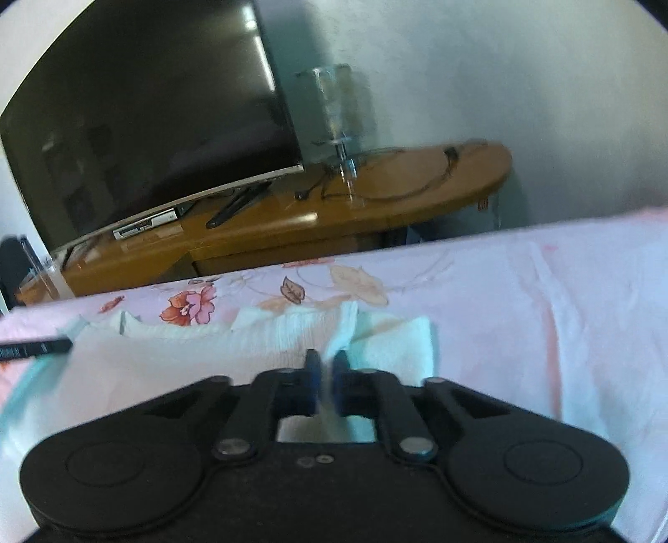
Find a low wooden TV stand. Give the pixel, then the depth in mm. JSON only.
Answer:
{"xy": [397, 183], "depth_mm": 571}

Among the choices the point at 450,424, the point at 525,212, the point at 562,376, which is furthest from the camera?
the point at 525,212

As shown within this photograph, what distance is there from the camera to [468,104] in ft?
2.09

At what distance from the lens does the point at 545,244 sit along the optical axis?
0.632ft

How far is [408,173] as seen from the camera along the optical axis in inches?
23.59

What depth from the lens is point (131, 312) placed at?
261mm

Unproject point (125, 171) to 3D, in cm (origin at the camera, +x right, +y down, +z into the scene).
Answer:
(-49.8, -27.4, 64.9)

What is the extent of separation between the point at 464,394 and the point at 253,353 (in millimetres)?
112

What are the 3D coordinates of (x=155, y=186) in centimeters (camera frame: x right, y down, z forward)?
(-40.9, -23.0, 67.0)

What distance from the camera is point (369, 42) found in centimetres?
59.3

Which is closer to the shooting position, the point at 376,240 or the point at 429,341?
the point at 429,341

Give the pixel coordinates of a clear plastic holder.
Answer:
[337,116]

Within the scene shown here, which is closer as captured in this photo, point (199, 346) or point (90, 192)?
point (199, 346)

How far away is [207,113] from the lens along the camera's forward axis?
1.811 ft

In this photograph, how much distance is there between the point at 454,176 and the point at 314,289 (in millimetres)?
463

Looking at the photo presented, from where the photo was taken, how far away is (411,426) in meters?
0.06

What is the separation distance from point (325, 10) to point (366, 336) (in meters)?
0.79

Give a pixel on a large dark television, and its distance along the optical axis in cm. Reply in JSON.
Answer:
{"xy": [146, 116], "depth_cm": 55.9}

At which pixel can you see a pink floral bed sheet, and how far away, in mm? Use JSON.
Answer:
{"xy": [542, 292], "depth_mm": 159}

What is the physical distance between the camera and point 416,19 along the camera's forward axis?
20.78 inches
